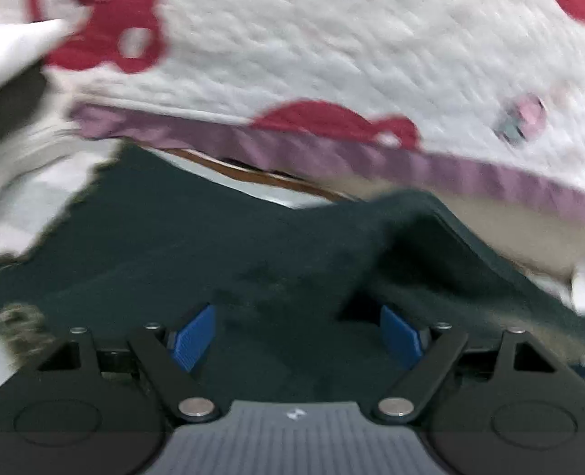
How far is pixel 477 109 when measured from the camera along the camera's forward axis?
1.084ft

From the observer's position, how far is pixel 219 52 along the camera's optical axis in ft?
1.003

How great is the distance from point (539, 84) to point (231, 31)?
355mm

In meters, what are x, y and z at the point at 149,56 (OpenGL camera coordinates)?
(-0.153, 0.192, -0.308)

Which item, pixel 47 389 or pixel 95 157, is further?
pixel 95 157

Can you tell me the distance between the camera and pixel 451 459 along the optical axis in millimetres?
45

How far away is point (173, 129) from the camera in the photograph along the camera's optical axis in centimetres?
35.5

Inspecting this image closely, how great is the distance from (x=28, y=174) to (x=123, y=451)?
32.4 centimetres

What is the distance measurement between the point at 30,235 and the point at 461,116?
441 millimetres

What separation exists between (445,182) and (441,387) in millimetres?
377

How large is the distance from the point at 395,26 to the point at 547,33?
0.194 m

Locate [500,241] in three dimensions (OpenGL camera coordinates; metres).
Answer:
(0.316, -0.007, -0.457)

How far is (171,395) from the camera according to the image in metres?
0.066

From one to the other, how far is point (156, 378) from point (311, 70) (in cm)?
31.9

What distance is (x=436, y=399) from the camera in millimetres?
65

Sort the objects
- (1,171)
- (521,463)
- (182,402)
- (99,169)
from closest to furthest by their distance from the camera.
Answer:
1. (521,463)
2. (182,402)
3. (1,171)
4. (99,169)

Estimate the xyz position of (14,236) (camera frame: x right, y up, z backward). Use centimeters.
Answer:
(-22.6, -0.1, -21.4)

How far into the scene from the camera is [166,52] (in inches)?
12.03

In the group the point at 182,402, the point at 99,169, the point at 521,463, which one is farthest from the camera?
the point at 99,169

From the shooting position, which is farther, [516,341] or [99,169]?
[99,169]

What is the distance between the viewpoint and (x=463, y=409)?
0.057 meters

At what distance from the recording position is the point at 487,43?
0.280 m

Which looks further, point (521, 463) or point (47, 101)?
point (47, 101)
